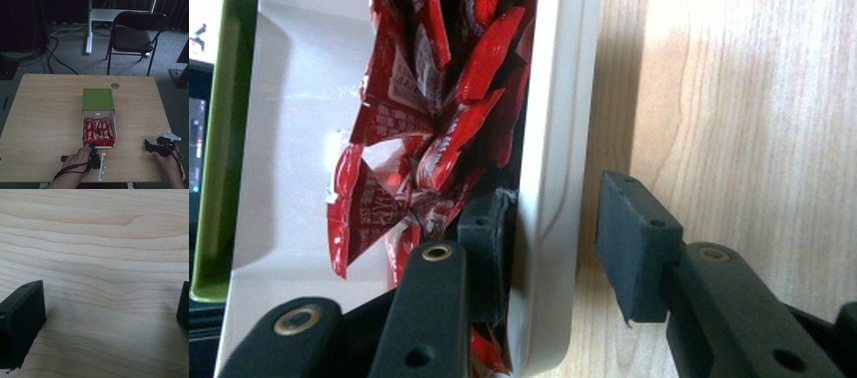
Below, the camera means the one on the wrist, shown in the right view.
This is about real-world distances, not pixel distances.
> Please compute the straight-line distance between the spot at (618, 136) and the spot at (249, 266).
approximately 182 mm
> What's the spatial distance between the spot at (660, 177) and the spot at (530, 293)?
approximately 68 mm
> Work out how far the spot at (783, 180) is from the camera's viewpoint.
approximately 90 mm
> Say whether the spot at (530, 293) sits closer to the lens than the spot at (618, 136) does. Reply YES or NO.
YES
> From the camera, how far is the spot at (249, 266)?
approximately 165 mm
